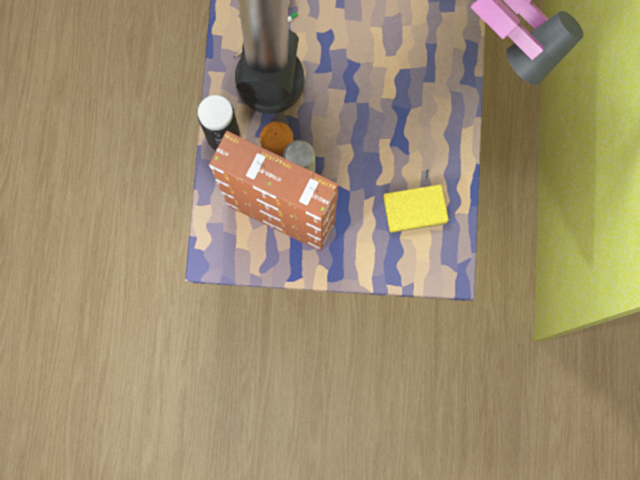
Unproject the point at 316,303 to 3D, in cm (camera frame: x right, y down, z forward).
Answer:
(-0.9, 15.6, 238.5)

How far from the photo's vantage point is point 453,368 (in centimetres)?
235.9

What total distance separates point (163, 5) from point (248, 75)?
972 mm

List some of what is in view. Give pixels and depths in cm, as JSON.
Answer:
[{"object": "sponge", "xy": [415, 208], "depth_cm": 172.6}, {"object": "jar", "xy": [217, 119], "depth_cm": 162.3}]

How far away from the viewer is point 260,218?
67.20 inches

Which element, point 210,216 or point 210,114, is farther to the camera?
point 210,216

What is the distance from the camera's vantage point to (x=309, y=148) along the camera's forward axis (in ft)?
5.359

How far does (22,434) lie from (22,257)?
0.429 metres

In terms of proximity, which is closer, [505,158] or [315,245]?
[315,245]

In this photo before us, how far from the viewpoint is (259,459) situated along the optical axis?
2321 millimetres

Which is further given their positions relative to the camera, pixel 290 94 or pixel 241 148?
pixel 290 94

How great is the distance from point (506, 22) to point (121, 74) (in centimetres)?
134.9

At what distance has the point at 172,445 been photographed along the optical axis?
232.6cm

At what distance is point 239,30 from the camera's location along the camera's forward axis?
1.811 meters

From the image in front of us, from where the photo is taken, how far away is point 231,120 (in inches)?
64.57

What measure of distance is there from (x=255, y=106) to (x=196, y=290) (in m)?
0.758

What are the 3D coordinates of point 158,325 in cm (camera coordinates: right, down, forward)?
(-39.4, 20.9, 237.6)

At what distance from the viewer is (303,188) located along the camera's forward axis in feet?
4.741
